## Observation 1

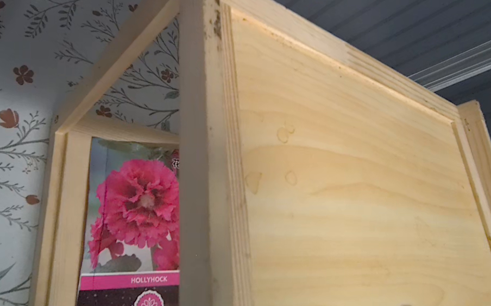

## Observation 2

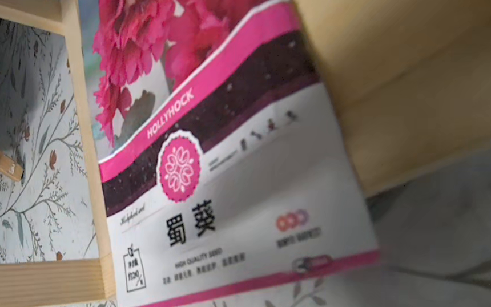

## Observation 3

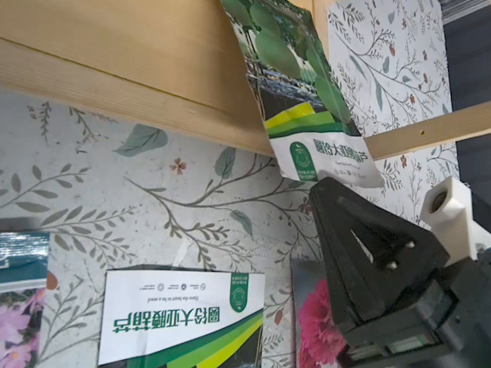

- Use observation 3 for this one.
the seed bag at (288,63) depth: 27.3 centimeters.
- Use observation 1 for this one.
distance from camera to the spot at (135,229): 31.1 centimeters.
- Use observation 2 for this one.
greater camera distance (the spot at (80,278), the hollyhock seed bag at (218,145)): The spot at (80,278).
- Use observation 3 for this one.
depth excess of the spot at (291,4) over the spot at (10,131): 10.9 centimeters.
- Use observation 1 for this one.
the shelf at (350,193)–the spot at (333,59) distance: 7.3 centimeters.
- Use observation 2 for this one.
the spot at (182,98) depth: 14.9 centimeters.
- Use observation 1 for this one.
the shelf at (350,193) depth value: 18.9 centimeters.
